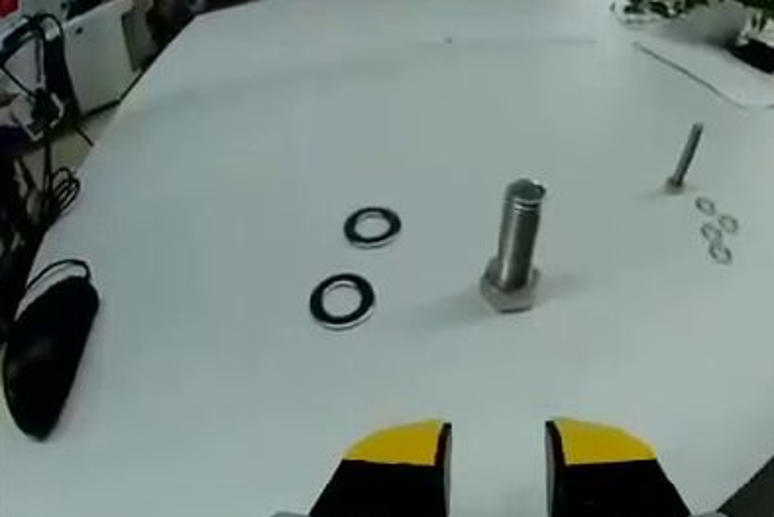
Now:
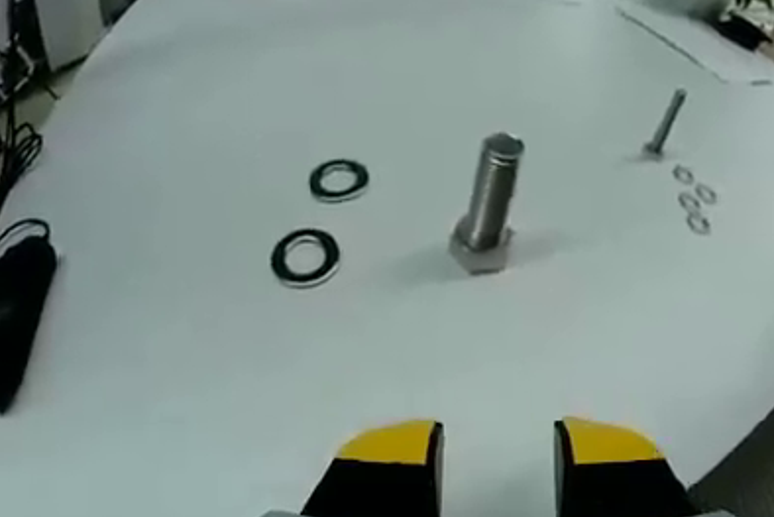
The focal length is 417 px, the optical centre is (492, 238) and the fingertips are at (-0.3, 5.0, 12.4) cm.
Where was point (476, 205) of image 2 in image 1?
[503, 248]
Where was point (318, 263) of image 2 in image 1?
[354, 306]
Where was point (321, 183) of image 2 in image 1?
[355, 230]
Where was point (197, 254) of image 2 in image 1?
[236, 298]
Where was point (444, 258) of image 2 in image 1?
[475, 299]
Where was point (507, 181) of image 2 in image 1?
[531, 224]
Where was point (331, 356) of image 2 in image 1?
[367, 393]
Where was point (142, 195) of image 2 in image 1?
[180, 241]
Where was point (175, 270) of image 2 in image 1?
[215, 312]
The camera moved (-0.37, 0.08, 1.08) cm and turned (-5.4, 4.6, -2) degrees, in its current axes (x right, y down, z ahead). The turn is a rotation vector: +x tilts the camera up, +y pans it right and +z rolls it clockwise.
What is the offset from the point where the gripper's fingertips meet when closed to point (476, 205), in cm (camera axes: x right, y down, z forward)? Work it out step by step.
Same point in image 1: (503, 248)
Lens distortion: small
Corrected for the turn = (503, 248) rotated by (5.4, -4.6, 2) degrees = (470, 208)
Disparity in x = 470 - 476 = -6 px, too small to triangulate
Depth by eye: about 18.8 cm
Right of the camera = (x - centre x) * depth / focal length = (476 - 492) * 18.8 / 417 = -0.7 cm
Down from the camera = (y - centre y) * depth / focal length = (205 - 238) * 18.8 / 417 = -1.5 cm
From the fingertips = (right, down, depth) - fingertips = (-0.7, -1.5, 18.8) - (-0.3, 5.0, 12.4) = (-0.4, -6.5, 6.4) cm
Between the fingers? no
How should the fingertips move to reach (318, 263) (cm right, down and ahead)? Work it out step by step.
Same point in image 1: (354, 306)
Lens distortion: small
Corrected for the turn = (354, 306) rotated by (5.4, -4.6, 2) degrees = (316, 262)
Disparity in x = 316 - 318 = -2 px, too small to triangulate
Depth by eye: about 19.4 cm
Right of the camera: about -8.6 cm
Down from the camera: about 1.3 cm
From the fingertips = (right, down, depth) - fingertips = (-8.6, 1.3, 19.4) - (-0.3, 5.0, 12.4) = (-8.3, -3.7, 7.0) cm
Between the fingers? no
